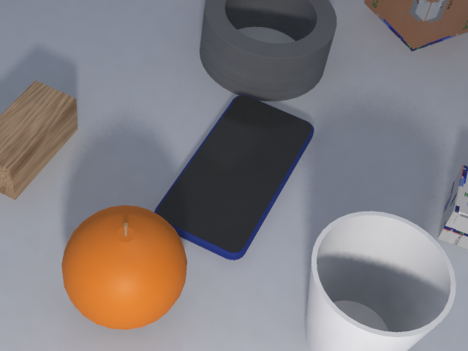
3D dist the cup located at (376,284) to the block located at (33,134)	25.5 centimeters
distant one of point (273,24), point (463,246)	point (273,24)
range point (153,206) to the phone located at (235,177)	6.4 centimeters
